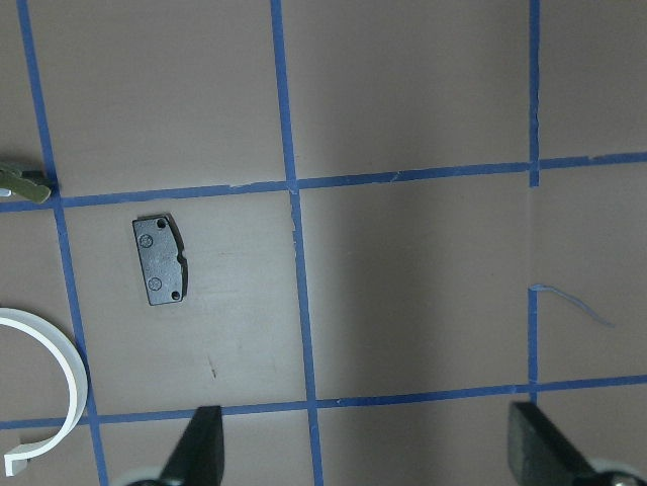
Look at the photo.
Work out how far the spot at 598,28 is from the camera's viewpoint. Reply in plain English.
The camera is separated from the spot at 598,28 by 44.6 cm.
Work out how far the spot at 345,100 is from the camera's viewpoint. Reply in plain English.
The camera is separated from the spot at 345,100 by 45.7 cm.
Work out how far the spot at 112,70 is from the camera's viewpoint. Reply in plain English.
The camera is separated from the spot at 112,70 by 45.1 cm.
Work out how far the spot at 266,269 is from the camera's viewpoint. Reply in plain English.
The camera is separated from the spot at 266,269 by 48.5 cm.
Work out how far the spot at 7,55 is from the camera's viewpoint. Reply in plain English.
The camera is separated from the spot at 7,55 by 44.8 cm.
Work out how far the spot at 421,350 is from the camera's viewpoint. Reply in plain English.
The camera is separated from the spot at 421,350 by 50.1 cm.
